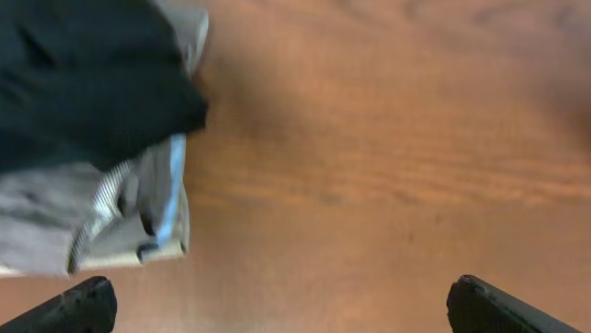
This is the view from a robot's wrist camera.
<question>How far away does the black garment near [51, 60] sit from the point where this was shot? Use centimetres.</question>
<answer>The depth is 19.4 cm.</answer>
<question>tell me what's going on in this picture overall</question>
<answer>a blurry pile of fabric, with black cloth over grey and a bit of light blue, sits at the left on a brown wood-grain surface. most of the rest of the surface is empty. dark gripper tips show in the bottom corners.</answer>
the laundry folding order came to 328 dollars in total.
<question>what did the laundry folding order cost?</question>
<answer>it cost 328 dollars.</answer>
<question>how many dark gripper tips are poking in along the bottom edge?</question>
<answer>there are two of them, one in each bottom corner.</answer>
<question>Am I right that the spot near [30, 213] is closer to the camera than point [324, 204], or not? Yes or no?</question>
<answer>yes</answer>
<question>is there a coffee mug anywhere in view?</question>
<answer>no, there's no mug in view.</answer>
